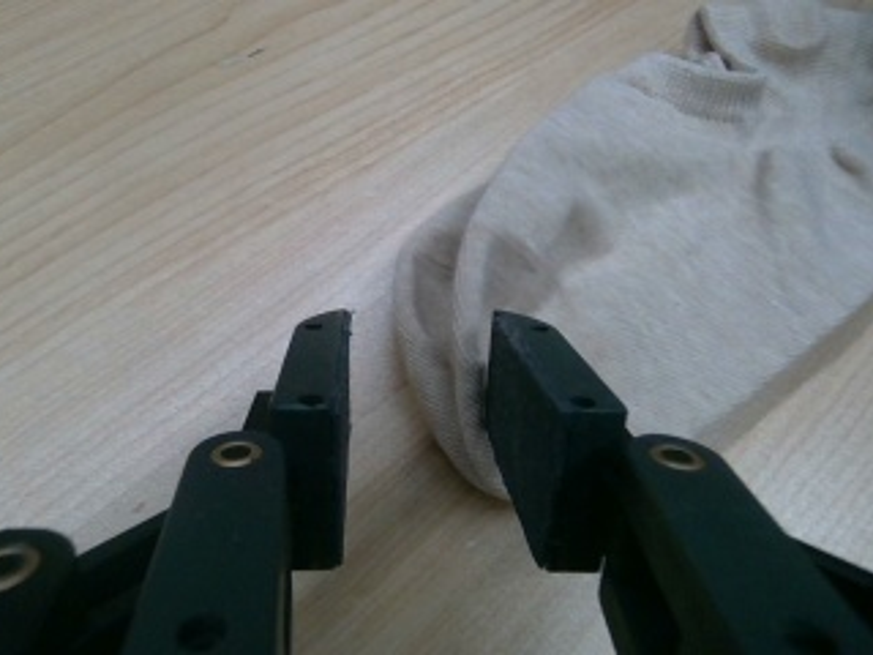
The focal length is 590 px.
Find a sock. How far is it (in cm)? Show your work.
Pixel: (697, 216)
Endpoints: (562, 107), (792, 370)
Size in pixels = sqrt((792 - 562)^2 + (370 - 107)^2) = 349 px
Physical size: about 8.7 cm
Distance from the camera = focal length * physical size / size in pixels = 590 * 8.7 / 349 = 14.7 cm
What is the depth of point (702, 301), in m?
0.14
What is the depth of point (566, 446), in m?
0.07
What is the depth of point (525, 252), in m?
0.14
